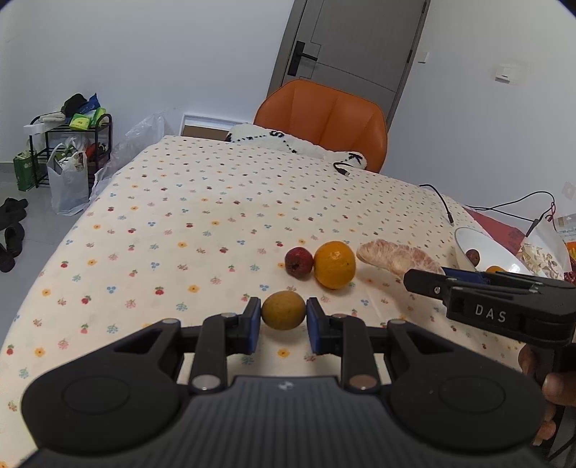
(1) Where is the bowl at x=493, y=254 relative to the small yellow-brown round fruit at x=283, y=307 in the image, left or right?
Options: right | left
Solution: right
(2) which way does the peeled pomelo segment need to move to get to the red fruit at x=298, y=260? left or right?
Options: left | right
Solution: left
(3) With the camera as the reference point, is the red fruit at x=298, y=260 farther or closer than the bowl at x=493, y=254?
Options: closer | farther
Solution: closer
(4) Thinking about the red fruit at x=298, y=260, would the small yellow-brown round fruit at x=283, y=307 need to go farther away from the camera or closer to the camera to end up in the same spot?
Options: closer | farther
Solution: farther
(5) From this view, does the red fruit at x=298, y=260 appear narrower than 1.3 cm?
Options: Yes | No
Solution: No
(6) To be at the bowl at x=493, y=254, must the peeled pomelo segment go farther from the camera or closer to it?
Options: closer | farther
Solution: farther
